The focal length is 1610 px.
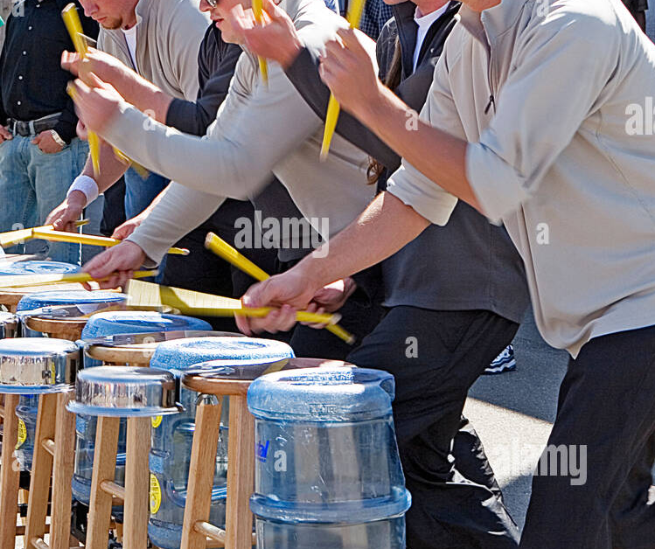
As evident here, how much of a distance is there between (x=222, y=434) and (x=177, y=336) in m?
0.38

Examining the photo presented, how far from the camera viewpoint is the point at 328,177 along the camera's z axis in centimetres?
401

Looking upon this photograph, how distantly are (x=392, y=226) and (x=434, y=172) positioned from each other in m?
0.51

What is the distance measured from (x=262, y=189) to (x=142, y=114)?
0.37 m

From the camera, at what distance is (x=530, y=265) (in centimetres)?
329

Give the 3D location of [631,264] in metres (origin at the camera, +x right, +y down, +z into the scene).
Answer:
(0.58, -0.02, 3.12)

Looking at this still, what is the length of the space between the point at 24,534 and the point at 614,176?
2.44m

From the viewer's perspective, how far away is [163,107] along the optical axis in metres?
4.29

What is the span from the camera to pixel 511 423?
6.93 metres

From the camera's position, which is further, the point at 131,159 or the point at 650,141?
the point at 131,159

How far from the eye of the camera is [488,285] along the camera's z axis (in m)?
3.76

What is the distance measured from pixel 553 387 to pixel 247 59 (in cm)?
402

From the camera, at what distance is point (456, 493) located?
12.5 feet

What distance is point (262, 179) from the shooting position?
3941 mm

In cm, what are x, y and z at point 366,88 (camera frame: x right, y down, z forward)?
(7, -35, 301)

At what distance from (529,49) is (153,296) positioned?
1751mm

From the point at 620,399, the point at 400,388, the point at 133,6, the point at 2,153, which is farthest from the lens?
the point at 2,153

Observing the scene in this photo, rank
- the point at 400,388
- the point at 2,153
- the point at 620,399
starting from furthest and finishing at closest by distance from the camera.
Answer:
the point at 2,153, the point at 400,388, the point at 620,399

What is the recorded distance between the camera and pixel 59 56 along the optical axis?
817 cm

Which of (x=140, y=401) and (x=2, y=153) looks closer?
(x=140, y=401)

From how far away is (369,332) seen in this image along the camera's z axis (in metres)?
4.14

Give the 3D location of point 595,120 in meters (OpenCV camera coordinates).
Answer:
(0.50, -0.29, 3.06)

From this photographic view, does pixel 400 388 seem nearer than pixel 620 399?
No
